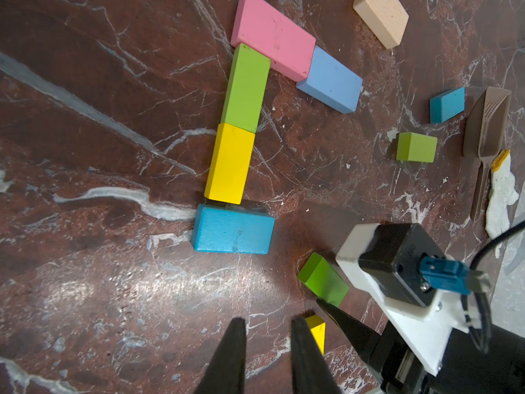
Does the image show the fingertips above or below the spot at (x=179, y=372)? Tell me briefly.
In the image, the fingertips are above the spot at (x=179, y=372).
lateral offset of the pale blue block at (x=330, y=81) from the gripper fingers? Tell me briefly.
Maybe 0.05 metres right.
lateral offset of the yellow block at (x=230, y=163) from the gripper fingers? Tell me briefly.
Maybe 0.03 metres left.
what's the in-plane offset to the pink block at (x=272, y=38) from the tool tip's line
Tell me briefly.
0.00 metres right and 0.11 metres up should do it.
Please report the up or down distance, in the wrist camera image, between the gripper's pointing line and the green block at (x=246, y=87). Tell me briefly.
Jog 0.08 metres up.
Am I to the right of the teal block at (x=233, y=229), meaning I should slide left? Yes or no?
yes
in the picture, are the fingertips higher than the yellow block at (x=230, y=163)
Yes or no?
No.
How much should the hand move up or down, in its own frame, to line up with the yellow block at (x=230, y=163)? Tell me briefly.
Jog 0.04 metres up.
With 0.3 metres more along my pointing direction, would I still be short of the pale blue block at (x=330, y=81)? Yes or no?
no
